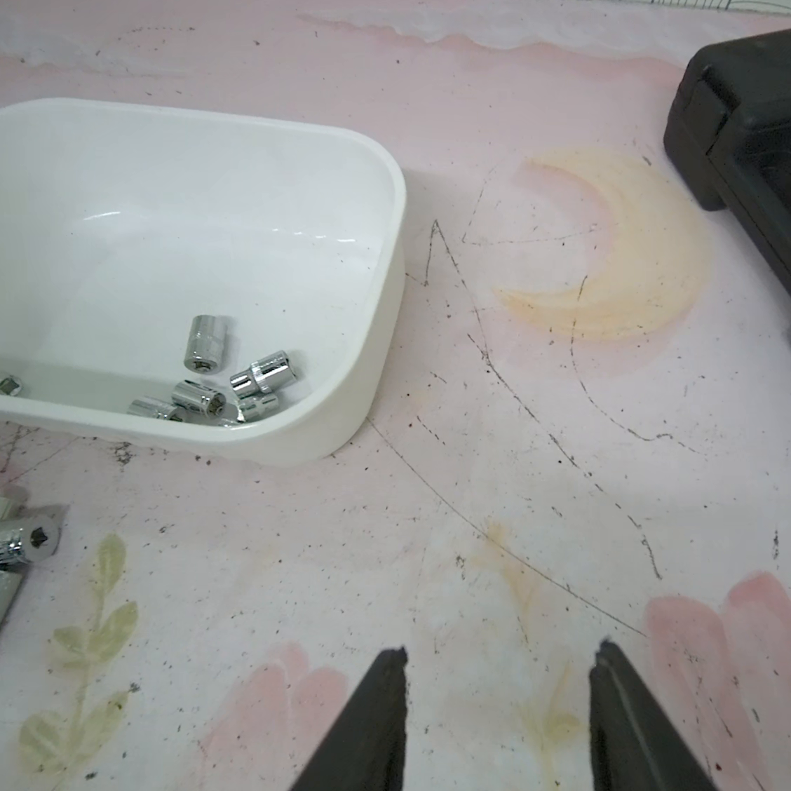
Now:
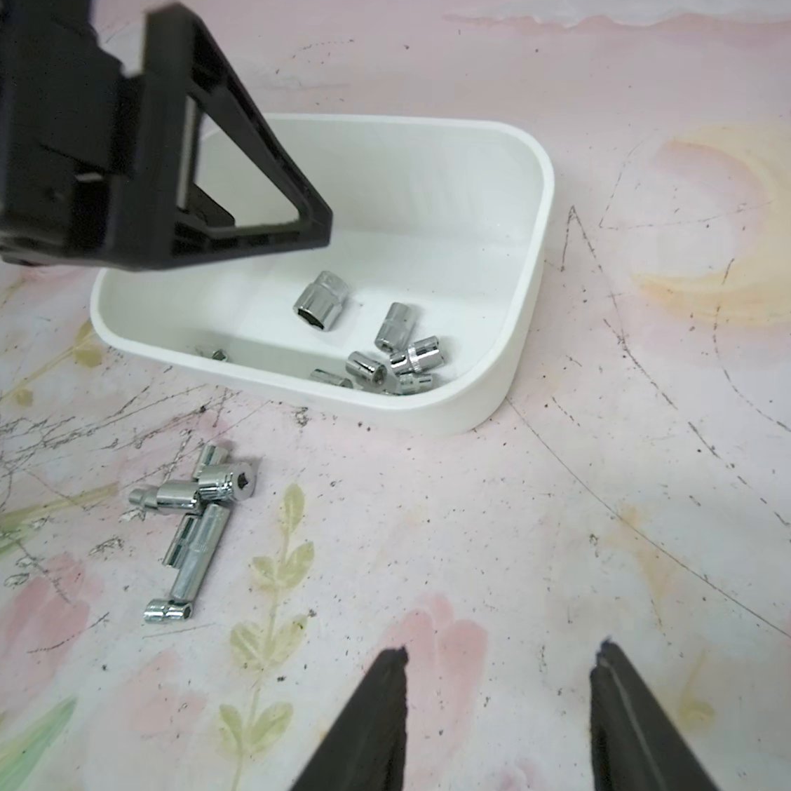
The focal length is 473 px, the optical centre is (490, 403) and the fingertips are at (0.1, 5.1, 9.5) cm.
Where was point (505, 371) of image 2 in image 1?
[363, 390]
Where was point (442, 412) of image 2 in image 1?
[292, 438]
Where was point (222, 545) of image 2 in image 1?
[10, 620]
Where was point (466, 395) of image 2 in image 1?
[317, 417]
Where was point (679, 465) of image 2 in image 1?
[542, 478]
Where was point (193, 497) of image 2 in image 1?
out of view
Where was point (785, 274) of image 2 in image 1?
[631, 290]
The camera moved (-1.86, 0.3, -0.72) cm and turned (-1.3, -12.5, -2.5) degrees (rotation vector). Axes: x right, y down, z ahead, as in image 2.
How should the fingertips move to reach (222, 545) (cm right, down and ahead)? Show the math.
Match in image 1: (10, 620)
Lens distortion: small
Corrected for the turn = (10, 620) rotated by (1.3, 12.5, 2.5) degrees = (180, 557)
Disparity in x = 180 - 222 = -42 px
Pixels from centre = 180 - 490 = -310 px
Depth = (focal length * move right - pixels from centre * move ahead) / disparity = (473 * (-1.86) - (-310) * (-0.72)) / (-42) = (-879.78 - 223.2) / (-42) = -1102.98 / (-42) = 26.3 cm
Right of the camera ~ -15.0 cm
Down from the camera ~ 7.4 cm
From the fingertips = (right, down, depth) - fingertips = (-15.0, 7.4, 26.3) - (0.1, 5.1, 9.5) = (-15.1, 2.3, 16.8) cm
Between the fingers? no
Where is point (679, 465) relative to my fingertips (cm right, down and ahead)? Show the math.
Match in image 1: (542, 478)
Lens distortion: small
Corrected for the turn = (542, 478) rotated by (1.3, 12.5, 2.5) degrees = (647, 475)
Disparity in x = 647 - 679 = -32 px
Pixels from centre = 647 - 490 = 157 px
Depth = (focal length * move right - pixels from centre * move ahead) / disparity = (473 * (-1.86) - 157 * (-0.72)) / (-32) = (-879.78 - (-113.04)) / (-32) = -766.74 / (-32) = 24.0 cm
Right of the camera = (x - centre x) * depth / focal length = (679 - 490) * 24.0 / 473 = 9.6 cm
Down from the camera = (y - centre y) * depth / focal length = (465 - 403) * 24.0 / 473 = 3.1 cm
From the fingertips = (right, down, depth) - fingertips = (9.6, 3.1, 24.0) - (0.1, 5.1, 9.5) = (9.5, -2.0, 14.5) cm
Between the fingers? no
